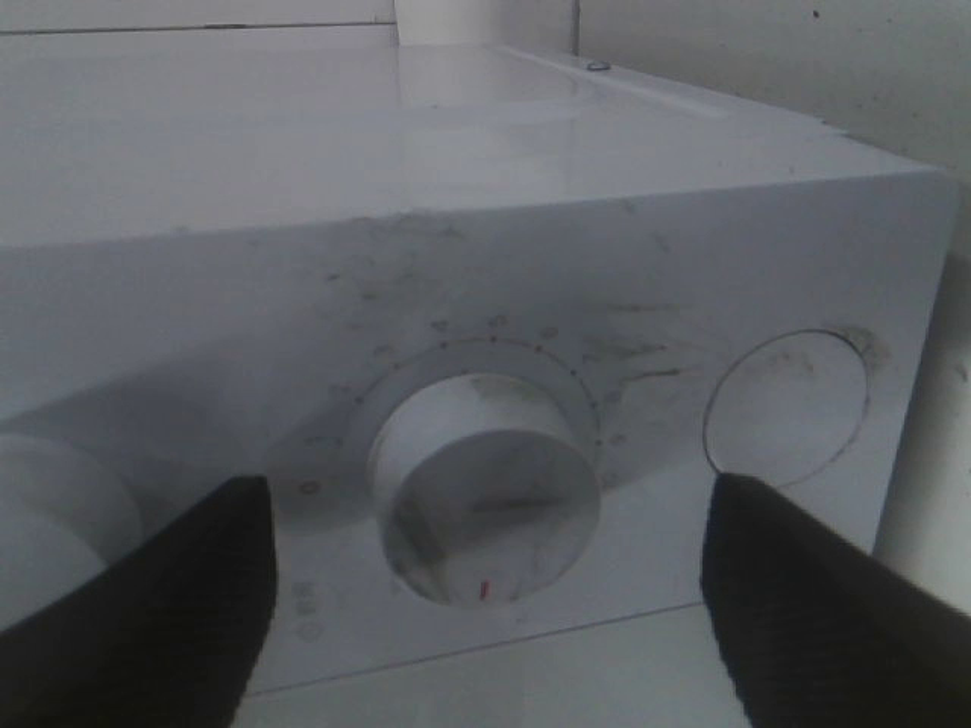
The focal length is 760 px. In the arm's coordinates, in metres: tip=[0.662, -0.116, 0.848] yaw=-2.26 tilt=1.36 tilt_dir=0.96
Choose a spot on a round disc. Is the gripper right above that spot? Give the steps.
Round disc: at (788, 396)
Spot straight below the gripper: (486, 532)
Error right in the image ≈ -0.016 m, ignoring height (the point only appears right of the landing spot because of the viewpoint)
Error up in the image ≈ 0.007 m
Image right, in the arm's axes = (cos(yaw), sin(yaw)) = (cos(-2.26), sin(-2.26)) = (-0.636, -0.772)
Image up, in the arm's axes = (-sin(yaw), cos(yaw)) = (0.772, -0.636)
Move = error right × image right + error up × image up = -0.016 × (-0.636, -0.772) + 0.007 × (0.772, -0.636) = (0.016, 0.008) m
New position = tip + move = (0.662, -0.116) + (0.016, 0.008) = (0.678, -0.108) m
Length of the move = √(0.016² + 0.008²) = 0.018 m
Lined up (within 0.02 m)? 0.018 < 0.02, so yes
